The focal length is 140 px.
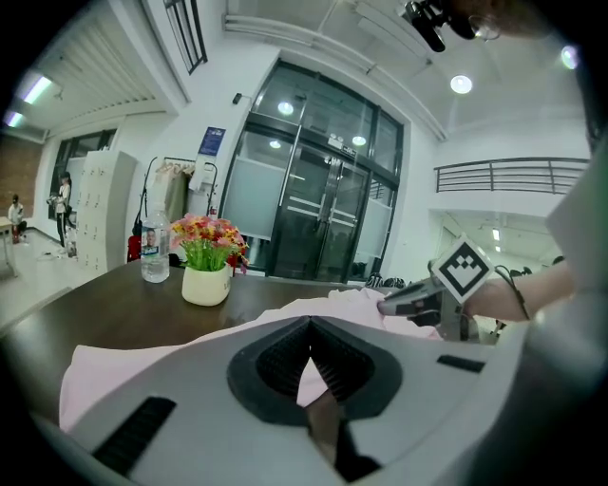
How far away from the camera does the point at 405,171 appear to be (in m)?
2.791

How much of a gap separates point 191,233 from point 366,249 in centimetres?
322.3

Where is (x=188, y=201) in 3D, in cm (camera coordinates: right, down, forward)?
(-162.2, -60.0, 161.1)

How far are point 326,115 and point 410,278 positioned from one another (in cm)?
433.8

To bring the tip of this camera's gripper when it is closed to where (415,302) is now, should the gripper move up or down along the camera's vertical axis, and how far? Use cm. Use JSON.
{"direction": "down", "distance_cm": 3.4}

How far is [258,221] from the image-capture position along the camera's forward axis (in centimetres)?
229.7

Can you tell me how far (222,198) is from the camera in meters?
2.023

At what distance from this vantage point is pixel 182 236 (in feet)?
0.714

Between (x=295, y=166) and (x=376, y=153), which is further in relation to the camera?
(x=376, y=153)

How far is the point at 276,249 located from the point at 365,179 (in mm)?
2251

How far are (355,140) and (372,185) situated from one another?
3.465 ft

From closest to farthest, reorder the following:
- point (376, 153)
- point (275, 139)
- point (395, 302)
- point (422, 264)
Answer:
1. point (395, 302)
2. point (275, 139)
3. point (376, 153)
4. point (422, 264)

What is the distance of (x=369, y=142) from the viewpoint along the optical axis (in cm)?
267.2

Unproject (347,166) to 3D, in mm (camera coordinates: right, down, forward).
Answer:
(791, -1530, 2537)

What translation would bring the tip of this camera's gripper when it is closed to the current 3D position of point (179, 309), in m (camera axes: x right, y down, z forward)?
(-0.261, 0.076, 0.106)

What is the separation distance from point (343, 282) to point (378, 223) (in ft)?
5.058

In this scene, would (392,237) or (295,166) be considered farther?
(392,237)

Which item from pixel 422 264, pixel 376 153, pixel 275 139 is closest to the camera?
pixel 275 139

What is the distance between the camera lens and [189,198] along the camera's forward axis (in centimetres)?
161.1

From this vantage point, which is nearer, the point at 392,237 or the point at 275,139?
the point at 275,139

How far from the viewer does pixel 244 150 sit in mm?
2014

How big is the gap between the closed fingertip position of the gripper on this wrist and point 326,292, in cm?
40.0

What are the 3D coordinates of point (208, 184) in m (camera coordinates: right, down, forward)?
(-1.341, -0.831, 1.663)

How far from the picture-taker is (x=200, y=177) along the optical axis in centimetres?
143.9

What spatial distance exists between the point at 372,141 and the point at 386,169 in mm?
696

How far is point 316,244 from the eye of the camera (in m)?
2.632

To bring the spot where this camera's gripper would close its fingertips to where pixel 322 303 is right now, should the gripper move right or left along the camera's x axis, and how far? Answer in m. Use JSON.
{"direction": "right", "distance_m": 0.036}
